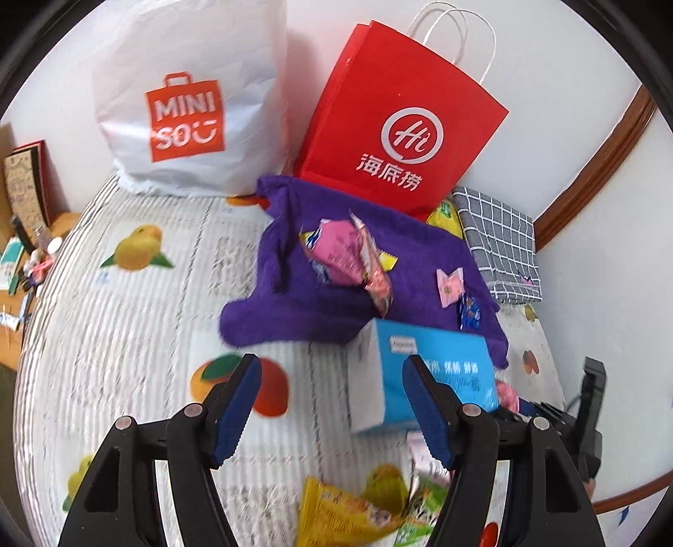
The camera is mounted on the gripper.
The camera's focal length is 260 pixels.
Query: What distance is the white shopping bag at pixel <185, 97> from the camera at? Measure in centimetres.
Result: about 17.0 cm
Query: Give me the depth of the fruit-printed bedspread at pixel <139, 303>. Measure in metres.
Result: about 0.190 m
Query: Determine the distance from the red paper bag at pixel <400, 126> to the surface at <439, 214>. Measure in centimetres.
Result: about 20.1 cm
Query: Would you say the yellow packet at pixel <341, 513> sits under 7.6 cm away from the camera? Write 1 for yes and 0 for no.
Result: 0
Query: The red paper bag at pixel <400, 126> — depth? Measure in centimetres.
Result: about 26.5 cm
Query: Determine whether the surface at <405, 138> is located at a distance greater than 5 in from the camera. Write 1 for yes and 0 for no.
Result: 1
